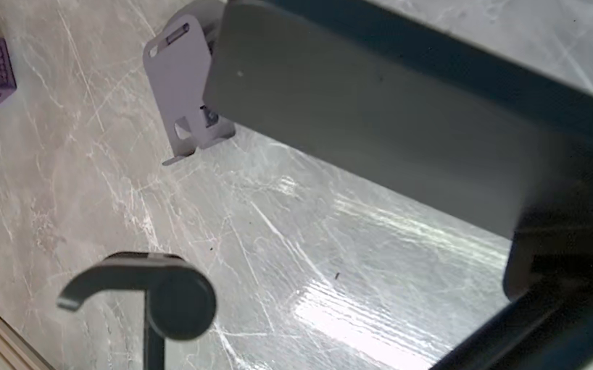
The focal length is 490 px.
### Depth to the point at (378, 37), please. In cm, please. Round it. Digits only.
10

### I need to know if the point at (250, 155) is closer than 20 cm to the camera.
No.

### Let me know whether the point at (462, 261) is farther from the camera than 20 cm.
Yes.

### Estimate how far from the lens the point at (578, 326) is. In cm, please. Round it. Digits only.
13

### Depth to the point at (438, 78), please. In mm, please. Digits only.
98

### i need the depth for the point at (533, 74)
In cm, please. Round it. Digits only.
10

